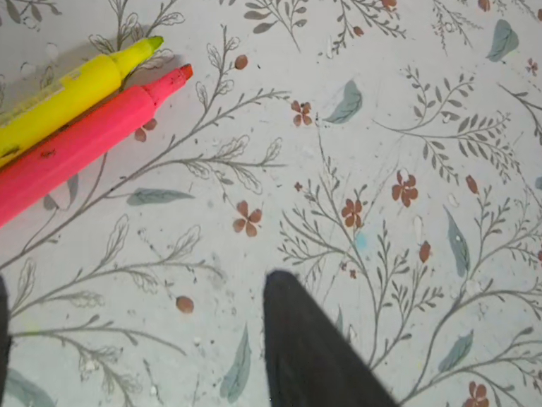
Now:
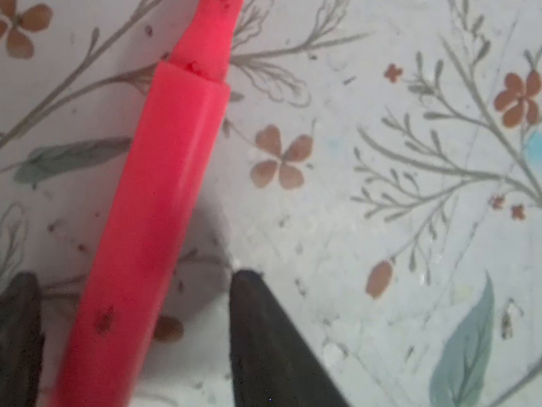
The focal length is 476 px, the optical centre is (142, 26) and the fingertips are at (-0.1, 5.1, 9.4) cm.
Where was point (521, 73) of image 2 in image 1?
[353, 200]
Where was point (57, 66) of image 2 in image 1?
[154, 148]
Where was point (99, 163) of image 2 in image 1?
[166, 202]
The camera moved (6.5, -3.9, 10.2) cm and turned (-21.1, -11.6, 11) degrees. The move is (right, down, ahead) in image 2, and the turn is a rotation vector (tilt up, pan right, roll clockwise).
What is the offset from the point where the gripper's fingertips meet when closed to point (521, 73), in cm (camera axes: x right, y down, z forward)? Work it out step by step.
In image 1: (353, 200)
Lens distortion: small, but non-square pixels can throw off triangulation
Depth by eye ≈ 10.8 cm
Right of the camera = (x - centre x) * depth / focal length = (521 - 142) * 10.8 / 476 = 8.6 cm
Down from the camera = (y - centre y) * depth / focal length = (73 - 26) * 10.8 / 476 = 1.1 cm
Offset = (right, down, depth) - fingertips = (8.6, 1.1, 10.8) - (-0.1, 5.1, 9.4) = (8.7, -4.0, 1.4) cm
Would the fingertips close on that exact spot? no
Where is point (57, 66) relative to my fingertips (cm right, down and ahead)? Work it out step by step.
In image 1: (154, 148)
Lens distortion: small
Without the rotation = (154, 148) rotated by (21.1, 11.6, -11) degrees = (258, -43)
Disparity in x = 258 - 57 = 201 px
Pixels from centre = 258 - 142 = 116 px
Depth = (focal length * move right - pixels from centre * move ahead) / disparity = (476 * 6.5 - 116 * 10.2) / 201 = (3094 - 1183.2) / 201 = 1910.8 / 201 = 9.5 cm
Right of the camera = (x - centre x) * depth / focal length = (57 - 142) * 9.5 / 476 = -1.7 cm
Down from the camera = (y - centre y) * depth / focal length = (66 - 26) * 9.5 / 476 = 0.8 cm
Offset = (right, down, depth) - fingertips = (-1.7, 0.8, 9.5) - (-0.1, 5.1, 9.4) = (-1.6, -4.3, 0.1) cm
Would the fingertips close on that exact spot? no
